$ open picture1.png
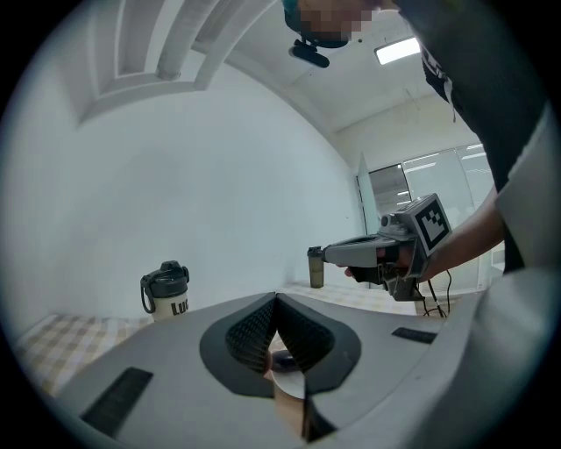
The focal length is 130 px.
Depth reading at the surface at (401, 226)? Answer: 6.0 inches.
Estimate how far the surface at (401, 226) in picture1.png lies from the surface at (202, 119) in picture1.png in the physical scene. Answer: 34.8 inches.
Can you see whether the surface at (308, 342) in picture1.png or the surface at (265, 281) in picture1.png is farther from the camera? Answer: The surface at (265, 281) in picture1.png.
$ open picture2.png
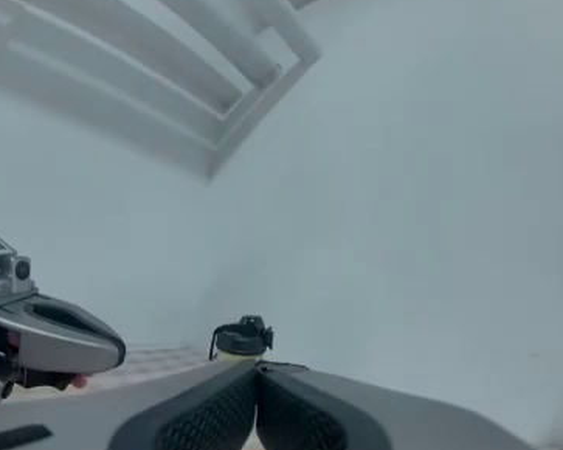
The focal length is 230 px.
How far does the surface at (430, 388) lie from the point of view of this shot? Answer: 14.4 inches.
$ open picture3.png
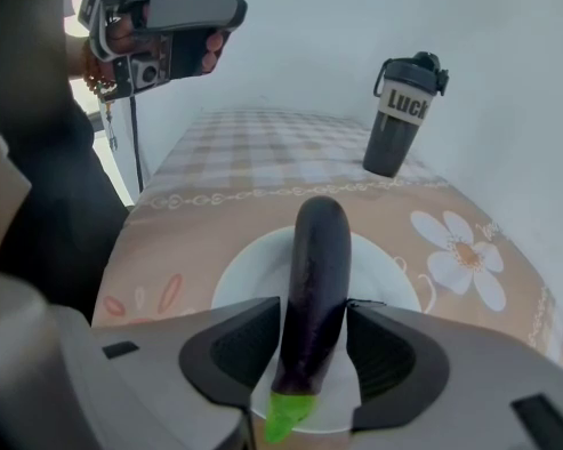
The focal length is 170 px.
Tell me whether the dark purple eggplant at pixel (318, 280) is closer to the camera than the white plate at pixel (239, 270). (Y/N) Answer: Y.
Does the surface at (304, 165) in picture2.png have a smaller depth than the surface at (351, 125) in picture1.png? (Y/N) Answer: Y.
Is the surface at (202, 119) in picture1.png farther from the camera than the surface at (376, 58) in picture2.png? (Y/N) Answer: N.
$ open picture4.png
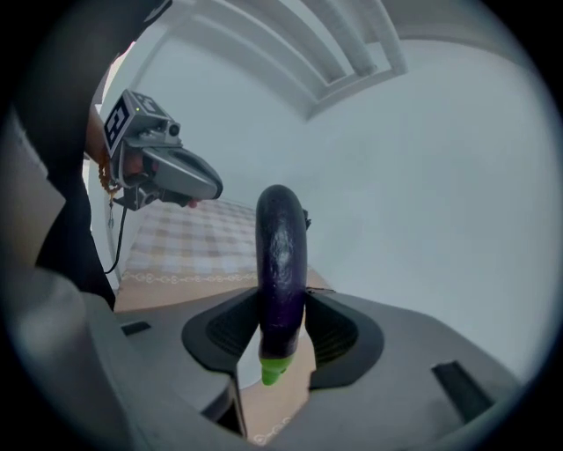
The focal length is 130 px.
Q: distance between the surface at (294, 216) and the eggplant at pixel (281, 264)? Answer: 1.5 inches.
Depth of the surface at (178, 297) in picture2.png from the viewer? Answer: 32.7 inches.
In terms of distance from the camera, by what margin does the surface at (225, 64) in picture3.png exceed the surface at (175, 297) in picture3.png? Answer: 14.3 inches.
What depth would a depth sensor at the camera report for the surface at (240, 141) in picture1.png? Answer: 26.8 inches.
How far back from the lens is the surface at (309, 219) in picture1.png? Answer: 40.7 inches.
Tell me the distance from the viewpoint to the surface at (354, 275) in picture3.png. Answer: 5.4 inches.
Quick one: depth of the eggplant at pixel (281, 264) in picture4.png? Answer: 3.7 inches.
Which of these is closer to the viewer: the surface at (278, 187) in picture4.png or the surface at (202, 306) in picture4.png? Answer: The surface at (202, 306) in picture4.png.
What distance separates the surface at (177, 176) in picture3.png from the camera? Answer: 9.8 inches.
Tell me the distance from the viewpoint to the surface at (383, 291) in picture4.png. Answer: 14.1 inches.
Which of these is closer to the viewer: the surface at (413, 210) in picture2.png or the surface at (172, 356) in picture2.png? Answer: The surface at (413, 210) in picture2.png.
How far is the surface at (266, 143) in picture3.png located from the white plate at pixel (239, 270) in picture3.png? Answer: 11.8 inches.
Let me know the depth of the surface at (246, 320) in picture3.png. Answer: 3.1 inches.
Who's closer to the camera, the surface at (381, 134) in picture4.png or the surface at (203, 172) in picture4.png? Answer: The surface at (203, 172) in picture4.png.
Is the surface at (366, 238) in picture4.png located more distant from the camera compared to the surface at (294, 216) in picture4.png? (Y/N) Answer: Y.
